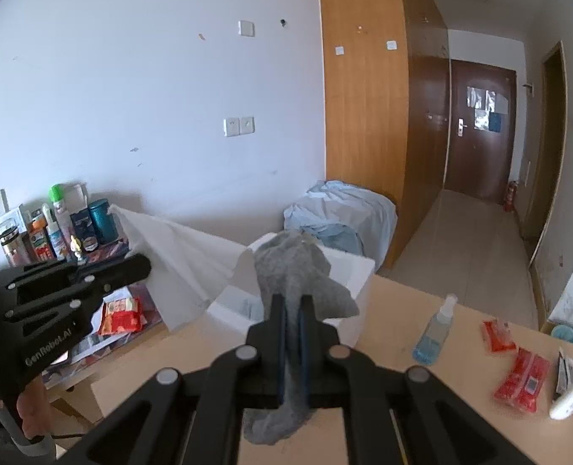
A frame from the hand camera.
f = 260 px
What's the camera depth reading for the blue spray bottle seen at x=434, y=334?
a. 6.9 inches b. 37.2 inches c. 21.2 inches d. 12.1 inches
d
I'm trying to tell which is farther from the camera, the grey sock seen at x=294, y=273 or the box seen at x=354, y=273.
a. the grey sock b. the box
b
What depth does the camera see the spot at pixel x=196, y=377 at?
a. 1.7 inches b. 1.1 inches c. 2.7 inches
c
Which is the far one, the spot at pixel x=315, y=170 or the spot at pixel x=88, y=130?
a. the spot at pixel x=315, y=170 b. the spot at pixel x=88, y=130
a
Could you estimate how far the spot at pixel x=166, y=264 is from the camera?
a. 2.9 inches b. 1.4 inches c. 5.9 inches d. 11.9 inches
c
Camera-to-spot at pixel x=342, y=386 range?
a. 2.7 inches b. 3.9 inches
a
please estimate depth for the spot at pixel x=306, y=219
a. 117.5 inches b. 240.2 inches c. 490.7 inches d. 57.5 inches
d
